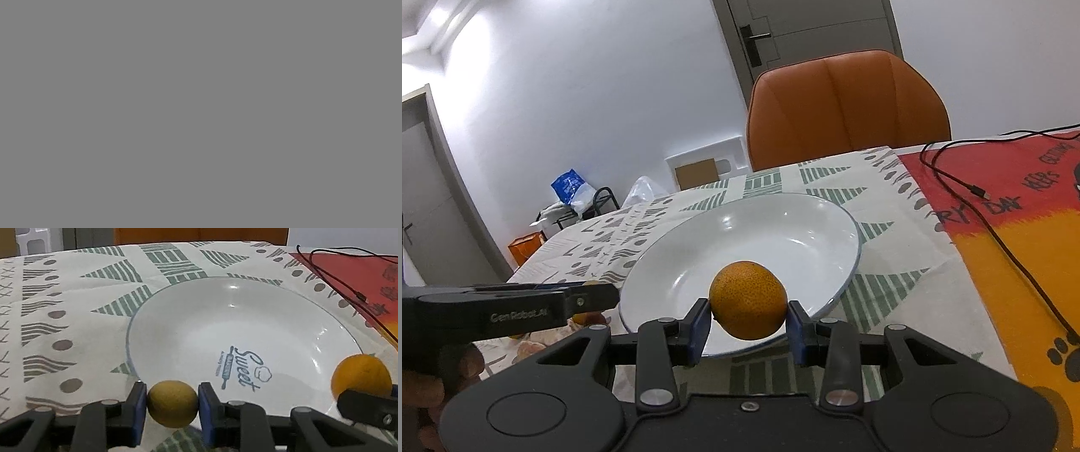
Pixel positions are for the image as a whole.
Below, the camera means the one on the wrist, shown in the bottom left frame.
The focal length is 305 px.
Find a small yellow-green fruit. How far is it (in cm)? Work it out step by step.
Pixel: (172, 403)
Edges: (172, 380), (172, 428)
Size in the image = 428 − 380 = 48 px
Real size ≈ 2.2 cm
Depth = focal length × real size / size in the image = 305 × 2.2 / 48 = 14.0 cm
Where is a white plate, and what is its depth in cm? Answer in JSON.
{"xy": [178, 327], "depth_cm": 28.1}
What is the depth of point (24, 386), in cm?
21.7
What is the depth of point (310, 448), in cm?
7.0
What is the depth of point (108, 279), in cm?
36.8
